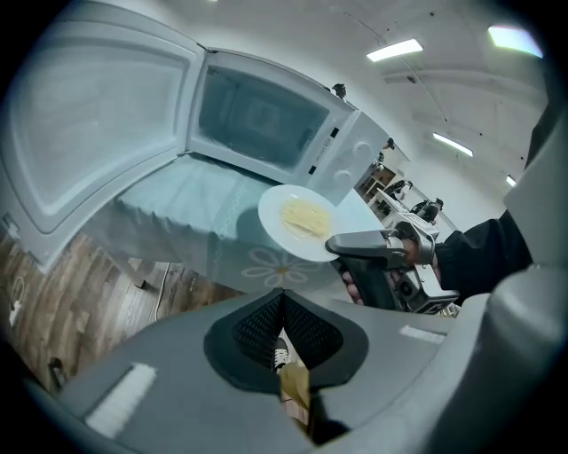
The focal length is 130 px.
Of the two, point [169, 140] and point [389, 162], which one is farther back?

Point [389, 162], by depth.

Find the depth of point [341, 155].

Approximately 26.3 cm.

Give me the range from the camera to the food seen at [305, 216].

The depth is 21.2 cm.

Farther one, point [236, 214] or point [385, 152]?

Point [385, 152] is deeper.

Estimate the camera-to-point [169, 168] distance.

Point [169, 168] sits about 22.0 cm away.

